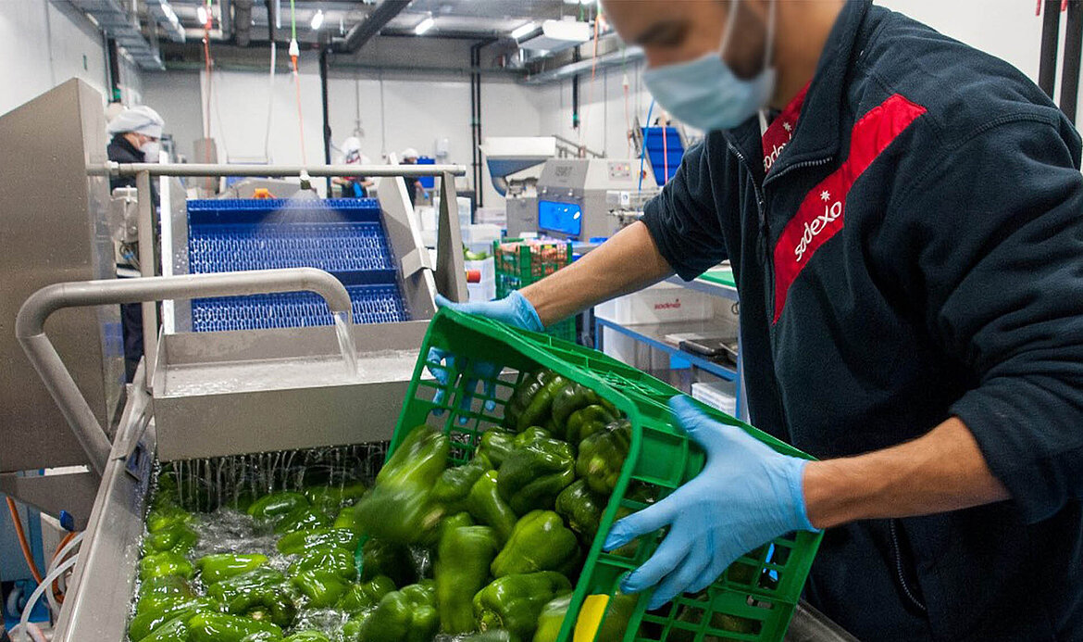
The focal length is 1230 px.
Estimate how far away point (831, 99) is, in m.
1.125
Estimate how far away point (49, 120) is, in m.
1.436
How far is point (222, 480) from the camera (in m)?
1.489
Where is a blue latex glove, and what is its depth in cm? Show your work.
Location: (714, 509)
Edge pixels: (631, 591), (772, 450)
Size in pixels = sqrt((772 - 631)^2 + (591 - 450)^2) = 199 px
Physical size: about 17.0 cm
Depth = focal length * physical size / size in pixels = 1230 * 17.0 / 199 = 105.1 cm
